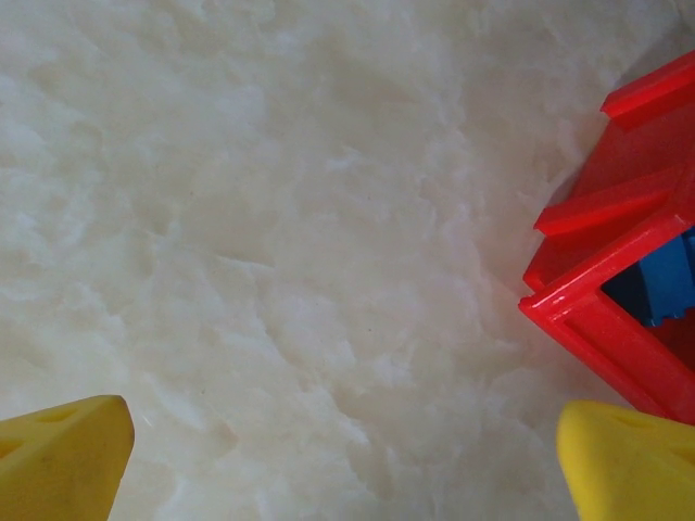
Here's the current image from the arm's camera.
Q: For the spot at 643,472 and the spot at 517,381, whose distance to the camera is larger? Tell me briefly.
A: The spot at 517,381 is more distant.
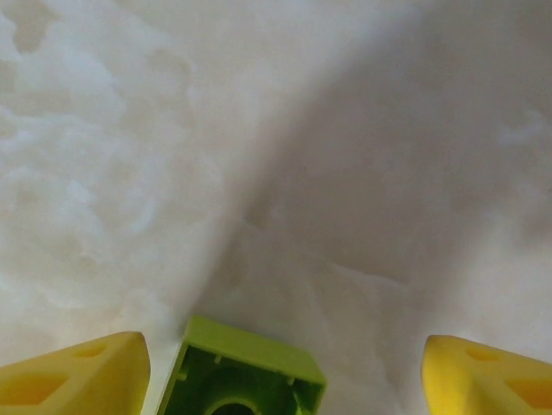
Q: For the spot at 500,389 and the spot at 175,165, whose distance to the camera is larger? Tell me briefly.
A: The spot at 175,165 is more distant.
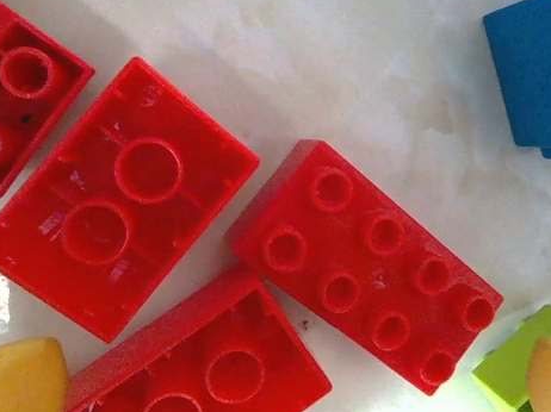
Q: For the spot at 72,193 and the spot at 478,76, whose distance to the camera is larger? Tell me briefly.
A: The spot at 478,76 is more distant.
